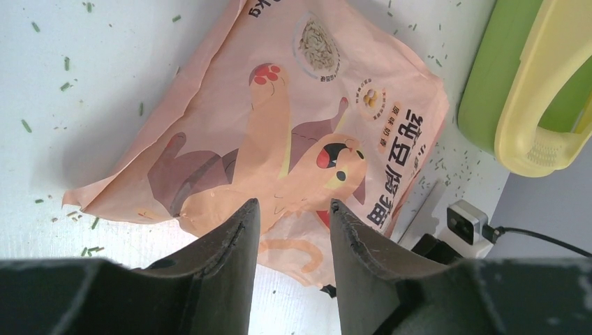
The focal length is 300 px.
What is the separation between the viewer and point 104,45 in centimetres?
20.2

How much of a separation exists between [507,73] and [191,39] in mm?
383

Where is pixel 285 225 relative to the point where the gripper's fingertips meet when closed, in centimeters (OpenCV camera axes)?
(-0.9, 3.0, 10.6)

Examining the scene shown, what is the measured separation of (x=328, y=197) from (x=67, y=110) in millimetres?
203

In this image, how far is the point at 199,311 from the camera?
5.7 cm

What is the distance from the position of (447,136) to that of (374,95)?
0.25 meters

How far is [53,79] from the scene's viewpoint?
19.4 cm

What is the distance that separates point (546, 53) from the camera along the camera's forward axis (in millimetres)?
349

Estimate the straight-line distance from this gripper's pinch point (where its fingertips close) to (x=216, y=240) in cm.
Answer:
6.2

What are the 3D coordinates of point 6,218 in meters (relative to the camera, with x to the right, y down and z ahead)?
(-0.199, 0.034, 0.204)

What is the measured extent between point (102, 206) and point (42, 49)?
107 mm

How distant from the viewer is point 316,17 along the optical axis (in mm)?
239

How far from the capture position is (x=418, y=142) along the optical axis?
1.020 ft

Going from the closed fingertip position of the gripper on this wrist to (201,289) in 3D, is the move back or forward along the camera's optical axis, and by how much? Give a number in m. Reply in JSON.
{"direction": "back", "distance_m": 0.093}

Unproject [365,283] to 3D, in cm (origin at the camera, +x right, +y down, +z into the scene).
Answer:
(1.6, 2.6, 6.8)

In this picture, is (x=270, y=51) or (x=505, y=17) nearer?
(x=270, y=51)

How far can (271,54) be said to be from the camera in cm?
22.3

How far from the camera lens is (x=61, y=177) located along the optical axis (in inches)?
8.39

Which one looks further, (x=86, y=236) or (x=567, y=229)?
(x=567, y=229)

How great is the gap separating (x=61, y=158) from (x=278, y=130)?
154mm

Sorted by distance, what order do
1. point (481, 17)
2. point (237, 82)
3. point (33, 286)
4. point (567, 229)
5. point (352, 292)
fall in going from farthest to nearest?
point (567, 229), point (481, 17), point (237, 82), point (352, 292), point (33, 286)

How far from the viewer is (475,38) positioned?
1.396 feet

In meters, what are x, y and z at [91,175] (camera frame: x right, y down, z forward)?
(-0.154, 0.005, 0.223)

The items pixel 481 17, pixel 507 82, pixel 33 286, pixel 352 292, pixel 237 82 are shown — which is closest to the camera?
pixel 33 286

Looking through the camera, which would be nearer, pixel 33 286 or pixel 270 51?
pixel 33 286

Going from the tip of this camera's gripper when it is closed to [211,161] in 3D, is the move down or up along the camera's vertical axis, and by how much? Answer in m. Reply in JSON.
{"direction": "up", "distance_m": 0.023}

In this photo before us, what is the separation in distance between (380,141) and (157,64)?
200 millimetres
